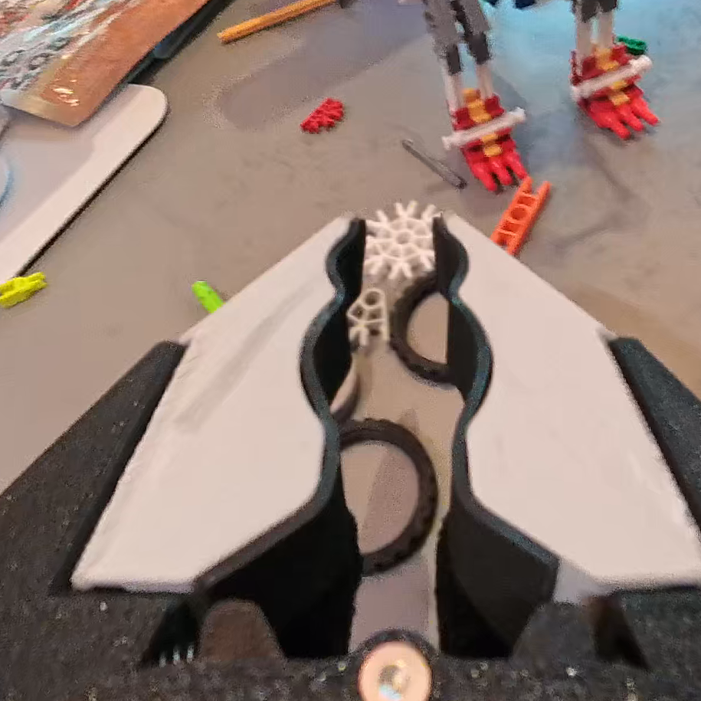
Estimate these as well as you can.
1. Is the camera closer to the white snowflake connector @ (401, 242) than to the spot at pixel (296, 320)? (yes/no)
no
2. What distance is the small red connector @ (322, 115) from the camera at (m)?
about 0.284 m
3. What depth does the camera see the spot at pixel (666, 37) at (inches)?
about 9.8 in
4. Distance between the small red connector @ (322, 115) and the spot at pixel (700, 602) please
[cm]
about 26.7 cm
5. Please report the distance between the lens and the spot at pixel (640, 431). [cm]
about 7.7 cm
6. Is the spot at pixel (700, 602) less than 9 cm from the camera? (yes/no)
yes
